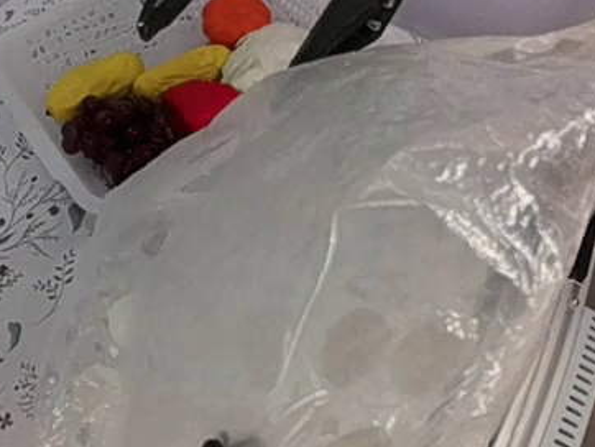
Let me know whether the point at [41, 207] is farther from the camera than 70 cm. Yes or no? -> no
Distance of the point at [140, 117] from the lens? Roughly is fine. Tell me briefly. -> That's 49 cm.
What's the distance to the point at [36, 298] from the camera position? Roughly is fine. Tell me briefly. -> About 45 cm from the camera.
